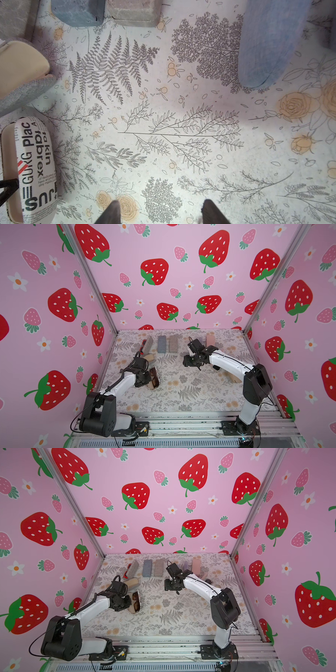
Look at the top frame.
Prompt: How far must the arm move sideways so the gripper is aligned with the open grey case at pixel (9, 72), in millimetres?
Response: 249 millimetres to the left, more or less.

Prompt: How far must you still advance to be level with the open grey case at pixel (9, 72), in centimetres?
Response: I'd say 18.5 centimetres.

